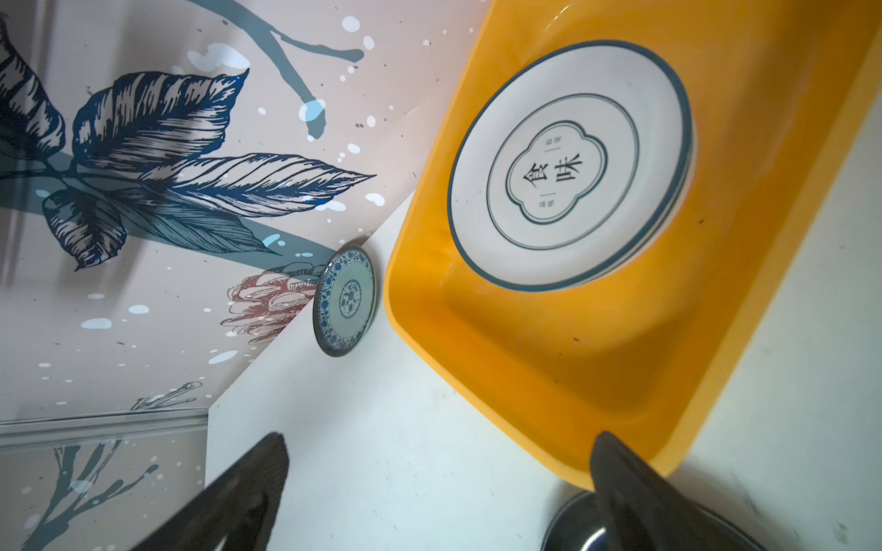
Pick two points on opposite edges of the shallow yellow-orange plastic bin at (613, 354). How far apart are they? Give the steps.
Actual span ~ 25.3 cm
Edge pixels: (450, 104), (785, 271)
Span in the image = sqrt((785 - 450)**2 + (271 - 104)**2) = 374 px
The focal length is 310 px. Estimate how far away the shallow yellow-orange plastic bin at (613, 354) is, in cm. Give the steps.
Depth = focal length * actual span / span in the image = 310 * 25.3 / 374 = 21.0 cm
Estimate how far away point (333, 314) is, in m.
0.474
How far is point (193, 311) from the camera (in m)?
0.502
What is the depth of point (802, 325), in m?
0.172
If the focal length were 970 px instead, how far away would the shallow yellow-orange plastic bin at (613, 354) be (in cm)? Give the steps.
Depth = focal length * actual span / span in the image = 970 * 25.3 / 374 = 65.6 cm
